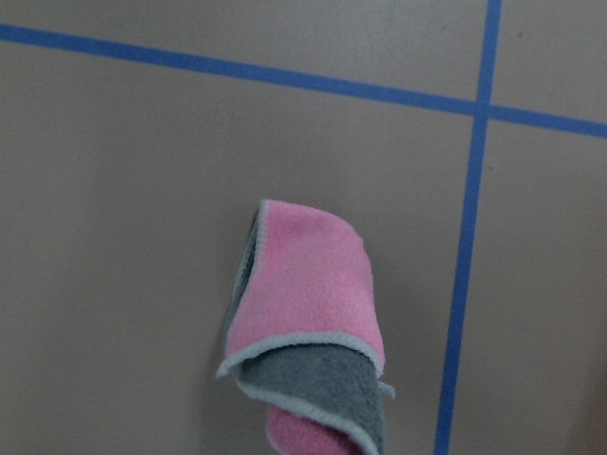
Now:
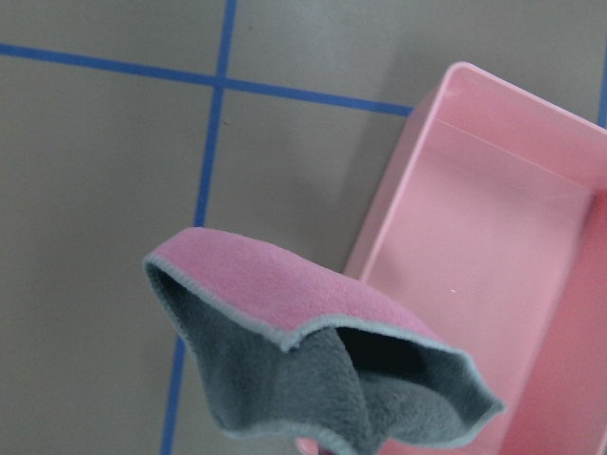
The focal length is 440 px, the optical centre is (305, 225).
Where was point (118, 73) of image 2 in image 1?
[349, 100]
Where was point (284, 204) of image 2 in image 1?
[568, 278]
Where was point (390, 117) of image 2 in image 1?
out of view
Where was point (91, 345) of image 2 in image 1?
out of view
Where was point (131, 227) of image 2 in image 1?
hidden
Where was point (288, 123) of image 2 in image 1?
[571, 165]
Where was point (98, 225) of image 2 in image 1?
hidden
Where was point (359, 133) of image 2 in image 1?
out of view
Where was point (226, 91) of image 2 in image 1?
[490, 122]
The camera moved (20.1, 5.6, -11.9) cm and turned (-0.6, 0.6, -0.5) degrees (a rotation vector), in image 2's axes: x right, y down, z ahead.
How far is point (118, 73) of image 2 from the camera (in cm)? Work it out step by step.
Same point in image 1: (349, 100)
Lens distortion: small
Without the rotation = (349, 100) rotated by (0.6, -0.6, 0.5) degrees = (346, 96)
Disparity in x = 346 - 118 = 228 px
Pixels from centre = 346 - 305 = 41 px
Depth = (focal length * move right - pixels from centre * move ahead) / disparity = (440 * 20.1 - 41 * (-11.9)) / 228 = (8844 - (-487.9)) / 228 = 9331.9 / 228 = 40.9 cm
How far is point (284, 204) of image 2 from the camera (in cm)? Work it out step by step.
Same point in image 1: (568, 278)
Lens distortion: small
Without the rotation = (568, 278) rotated by (0.6, -0.6, 0.5) degrees = (561, 275)
Disparity in x = 561 - 284 = 277 px
Pixels from centre = 561 - 305 = 256 px
Depth = (focal length * move right - pixels from centre * move ahead) / disparity = (440 * 20.1 - 256 * (-11.9)) / 277 = (8844 - (-3046.4)) / 277 = 11890.4 / 277 = 42.9 cm
